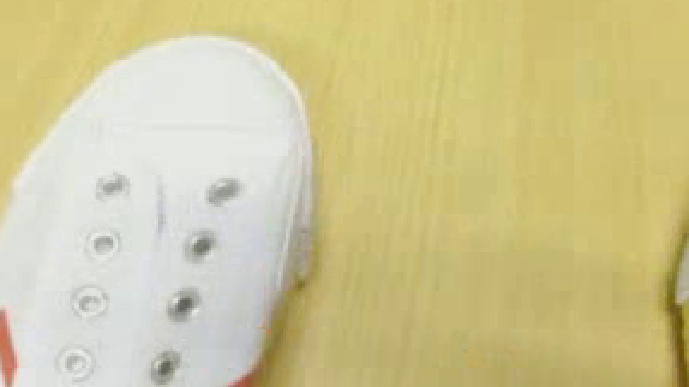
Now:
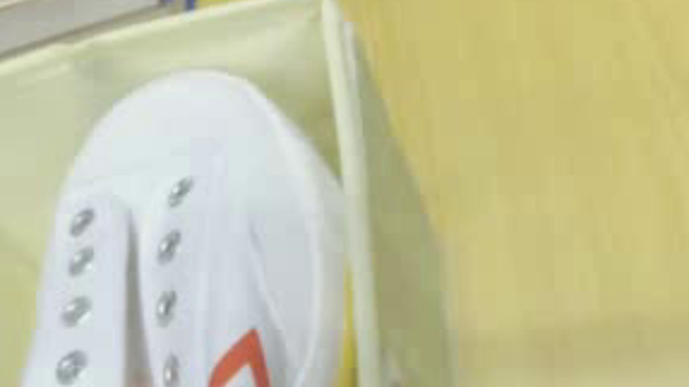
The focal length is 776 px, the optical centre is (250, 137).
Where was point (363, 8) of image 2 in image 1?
out of view
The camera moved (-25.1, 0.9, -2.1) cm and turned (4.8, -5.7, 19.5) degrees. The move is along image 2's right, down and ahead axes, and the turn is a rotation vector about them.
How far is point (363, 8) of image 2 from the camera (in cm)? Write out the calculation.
In image 1: out of view, so can't triangulate
Depth by eye ≈ 47.1 cm
